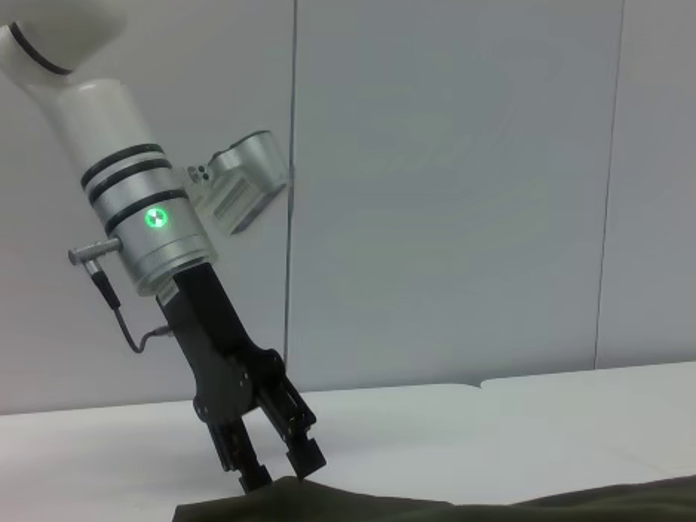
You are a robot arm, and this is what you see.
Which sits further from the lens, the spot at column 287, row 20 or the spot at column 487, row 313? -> The spot at column 487, row 313.
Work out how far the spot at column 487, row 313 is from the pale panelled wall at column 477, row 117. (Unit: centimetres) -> 21.7 cm.
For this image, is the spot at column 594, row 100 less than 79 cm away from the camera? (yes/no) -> No.
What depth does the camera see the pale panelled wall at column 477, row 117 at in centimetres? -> 95.8 cm.
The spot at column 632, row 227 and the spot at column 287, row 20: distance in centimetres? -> 49.0 cm.
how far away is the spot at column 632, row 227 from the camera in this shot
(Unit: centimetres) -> 107.1 cm.
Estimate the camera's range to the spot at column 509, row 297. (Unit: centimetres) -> 101.0 cm.
